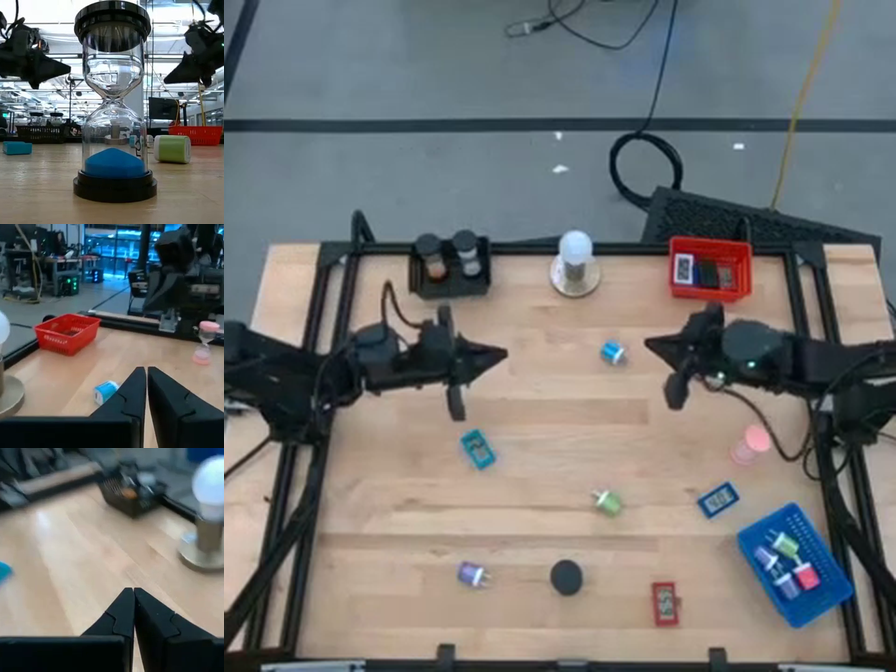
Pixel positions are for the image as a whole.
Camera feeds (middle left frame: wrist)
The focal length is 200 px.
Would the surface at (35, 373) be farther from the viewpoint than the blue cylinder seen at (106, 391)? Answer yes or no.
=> Yes
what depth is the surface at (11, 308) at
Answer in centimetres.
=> It's 355.9 centimetres away.
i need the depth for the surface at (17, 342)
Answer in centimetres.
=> It's 237.9 centimetres away.
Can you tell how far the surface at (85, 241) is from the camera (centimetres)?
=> About 454.0 centimetres from the camera.
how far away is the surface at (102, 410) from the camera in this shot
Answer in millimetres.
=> I'd say 61 millimetres.
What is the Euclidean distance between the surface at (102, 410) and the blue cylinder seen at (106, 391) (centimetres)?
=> Close to 26.8 centimetres.
